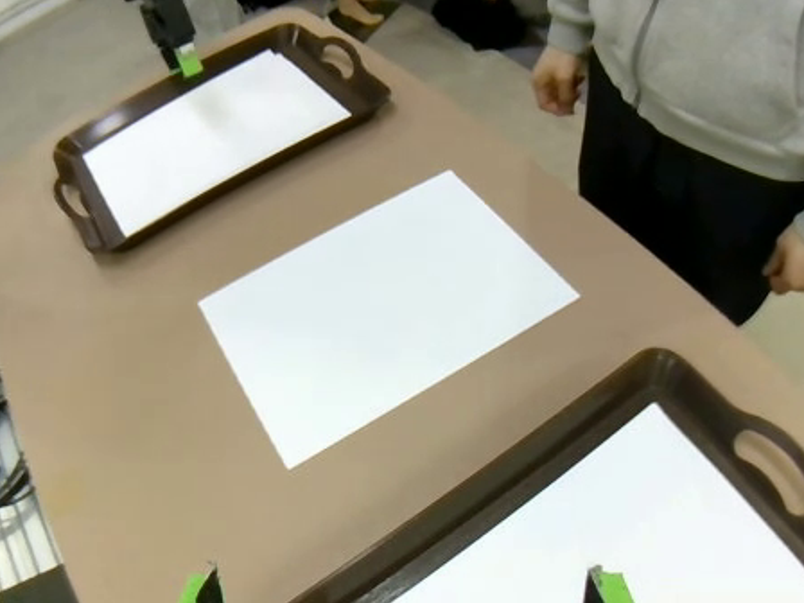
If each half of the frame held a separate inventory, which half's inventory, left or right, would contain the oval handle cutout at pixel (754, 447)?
right
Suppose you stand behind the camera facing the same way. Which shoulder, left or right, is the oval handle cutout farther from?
left
